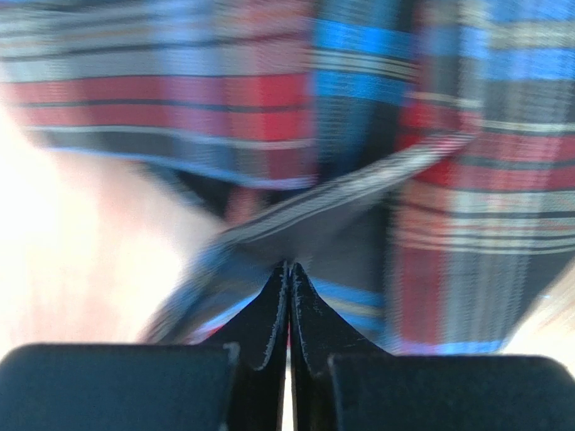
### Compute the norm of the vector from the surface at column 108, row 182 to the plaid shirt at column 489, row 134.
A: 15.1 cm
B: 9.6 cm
A: 15.1 cm

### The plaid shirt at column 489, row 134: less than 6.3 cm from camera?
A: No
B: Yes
A: No

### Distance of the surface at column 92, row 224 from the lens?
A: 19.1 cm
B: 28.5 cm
A: 19.1 cm

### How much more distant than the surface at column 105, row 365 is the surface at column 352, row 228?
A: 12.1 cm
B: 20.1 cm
A: 12.1 cm

